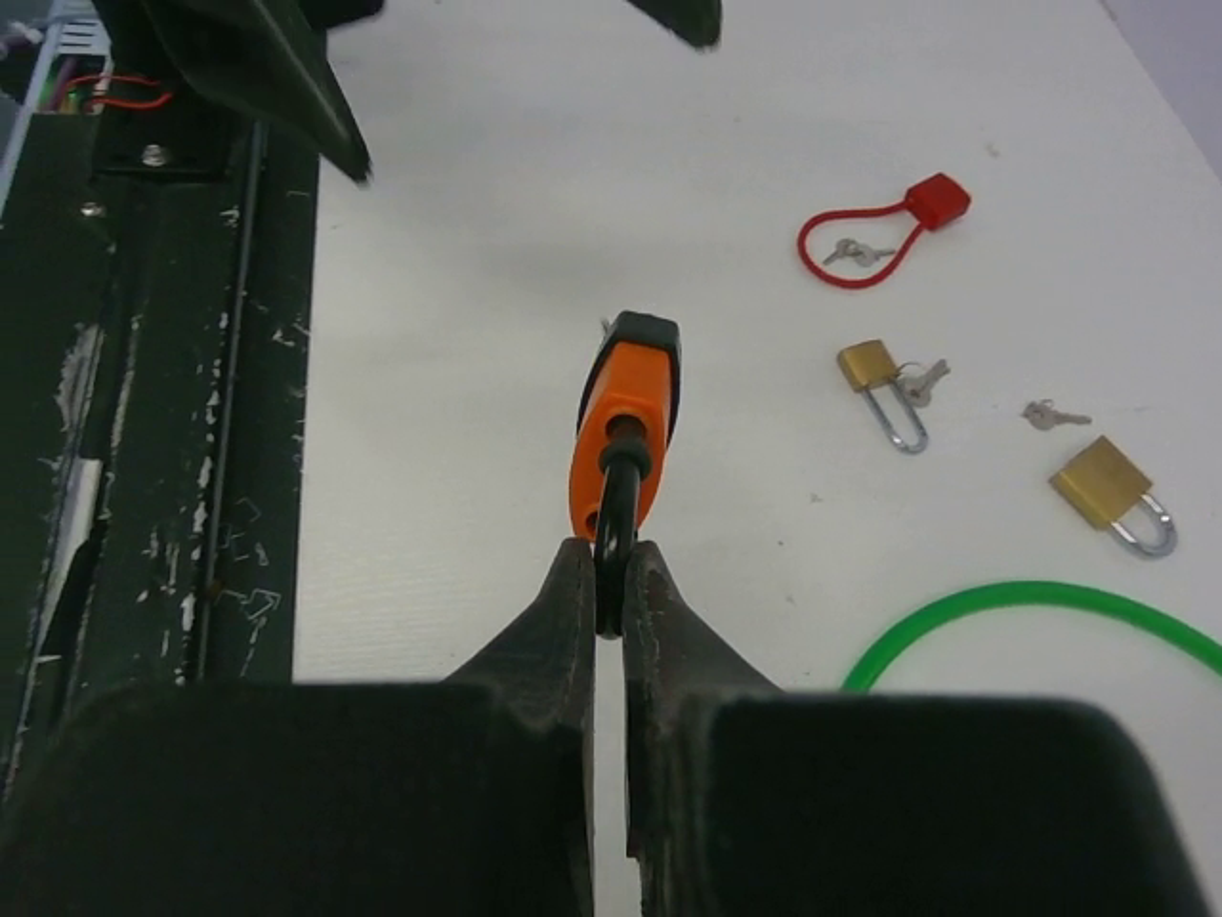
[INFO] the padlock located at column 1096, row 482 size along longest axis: 2.9 in
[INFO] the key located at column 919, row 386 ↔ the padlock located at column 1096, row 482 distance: 4.4 in
